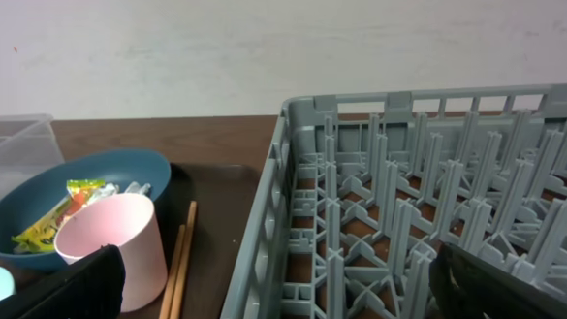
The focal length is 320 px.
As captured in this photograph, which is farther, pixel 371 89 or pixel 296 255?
pixel 371 89

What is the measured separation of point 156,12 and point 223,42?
0.130m

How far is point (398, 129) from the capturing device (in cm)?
42.1

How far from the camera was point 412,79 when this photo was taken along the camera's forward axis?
0.541m

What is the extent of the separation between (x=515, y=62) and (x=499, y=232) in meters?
0.344

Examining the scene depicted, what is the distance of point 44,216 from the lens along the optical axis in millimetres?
351

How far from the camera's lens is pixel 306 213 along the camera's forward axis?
351mm

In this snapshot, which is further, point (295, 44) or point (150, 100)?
point (150, 100)

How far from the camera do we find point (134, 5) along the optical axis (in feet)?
1.791

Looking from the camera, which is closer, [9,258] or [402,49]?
[9,258]

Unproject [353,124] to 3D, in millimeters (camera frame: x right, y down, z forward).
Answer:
(93, -47, 426)

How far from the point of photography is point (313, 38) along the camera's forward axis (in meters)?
0.530

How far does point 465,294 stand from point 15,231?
446 mm

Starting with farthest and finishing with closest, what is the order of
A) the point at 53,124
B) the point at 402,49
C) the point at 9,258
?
the point at 53,124 > the point at 402,49 > the point at 9,258

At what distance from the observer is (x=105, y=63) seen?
2.017 ft

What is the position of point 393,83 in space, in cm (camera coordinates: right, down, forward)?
(18.9, -13.1, 54.9)

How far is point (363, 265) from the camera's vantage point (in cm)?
28.9

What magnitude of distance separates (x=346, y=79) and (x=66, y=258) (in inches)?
18.85

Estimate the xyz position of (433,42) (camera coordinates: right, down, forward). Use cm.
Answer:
(24.0, -18.8, 50.7)

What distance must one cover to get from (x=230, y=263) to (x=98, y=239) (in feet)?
0.400

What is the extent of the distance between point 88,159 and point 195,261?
0.234 m

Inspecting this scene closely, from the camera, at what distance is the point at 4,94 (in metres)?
0.695

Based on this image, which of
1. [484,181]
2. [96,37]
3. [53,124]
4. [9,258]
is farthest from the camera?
[53,124]
